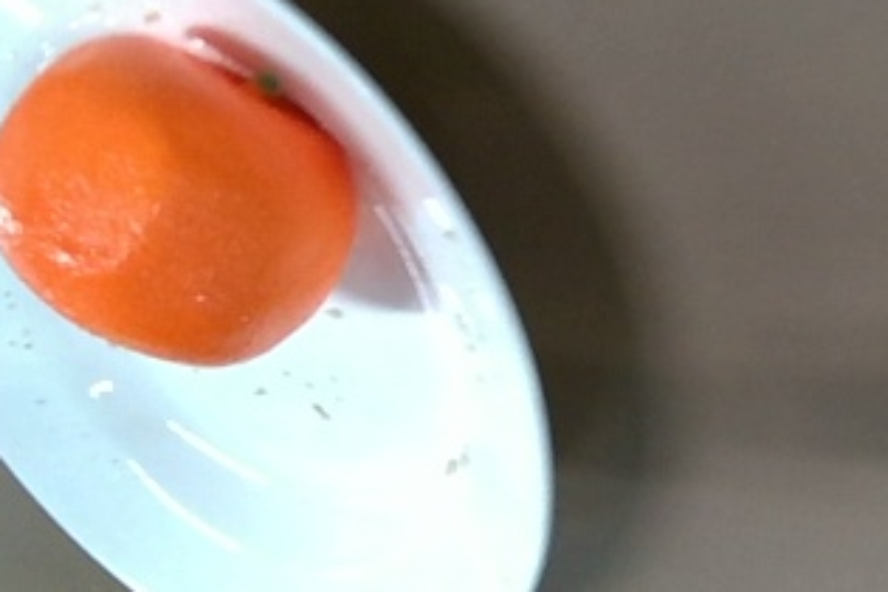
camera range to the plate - 12.5 inches.
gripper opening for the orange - 2.8 inches.
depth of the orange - 8.3 inches.
